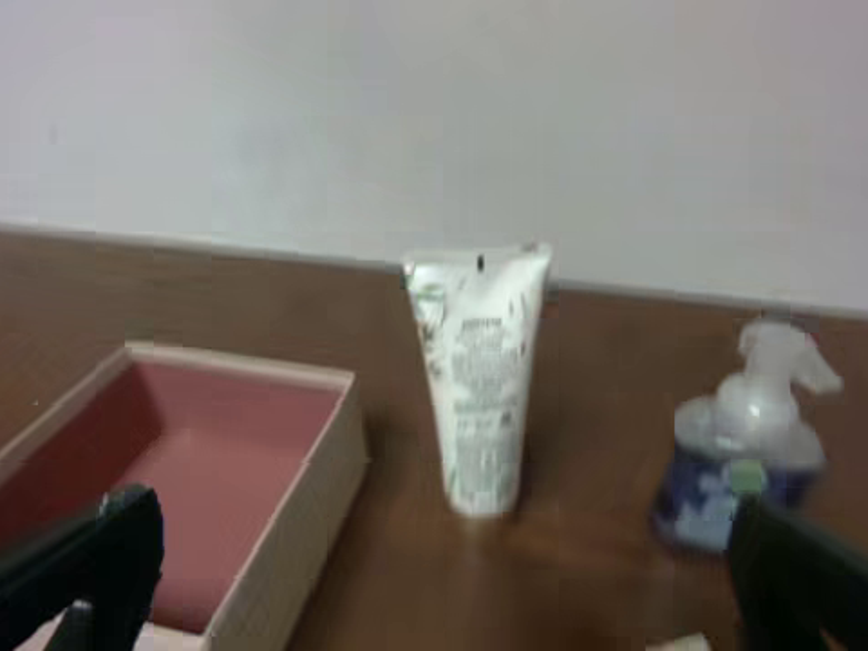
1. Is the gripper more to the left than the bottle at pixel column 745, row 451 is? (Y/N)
Y.
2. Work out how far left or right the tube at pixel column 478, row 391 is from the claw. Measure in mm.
It's 21 millimeters to the right.
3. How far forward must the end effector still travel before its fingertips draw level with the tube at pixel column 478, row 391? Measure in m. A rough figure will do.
Estimated 0.21 meters.
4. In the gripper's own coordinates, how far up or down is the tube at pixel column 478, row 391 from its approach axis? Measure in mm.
In the gripper's own frame, the vertical correction needed to align with the tube at pixel column 478, row 391 is 100 millimeters down.
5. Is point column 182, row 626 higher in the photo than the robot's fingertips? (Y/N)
N.
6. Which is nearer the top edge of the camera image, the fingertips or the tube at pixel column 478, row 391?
The tube at pixel column 478, row 391 is closer to the top edge than the fingertips.
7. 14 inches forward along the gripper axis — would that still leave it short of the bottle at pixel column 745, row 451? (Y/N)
N.
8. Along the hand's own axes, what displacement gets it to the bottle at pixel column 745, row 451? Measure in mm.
It's 169 millimeters to the right, 127 millimeters down and 193 millimeters forward in the gripper's frame.
